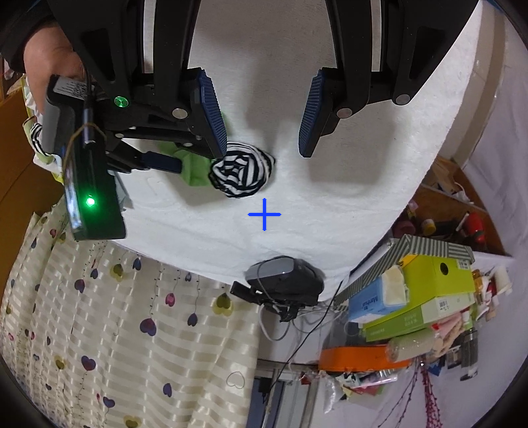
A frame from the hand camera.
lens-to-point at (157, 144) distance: 0.22 m
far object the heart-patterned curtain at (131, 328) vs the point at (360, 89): the heart-patterned curtain at (131, 328)
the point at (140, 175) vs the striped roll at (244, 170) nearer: the striped roll at (244, 170)
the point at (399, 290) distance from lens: 0.29 m
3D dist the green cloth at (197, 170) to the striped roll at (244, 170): 0.06 m
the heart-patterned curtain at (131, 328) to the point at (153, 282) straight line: 0.20 m
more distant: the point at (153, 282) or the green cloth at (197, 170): the point at (153, 282)
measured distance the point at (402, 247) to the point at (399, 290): 0.10 m
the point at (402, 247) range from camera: 0.26 m
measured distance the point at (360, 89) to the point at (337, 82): 0.01 m
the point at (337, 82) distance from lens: 0.06 m
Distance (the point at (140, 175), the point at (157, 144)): 0.08 m
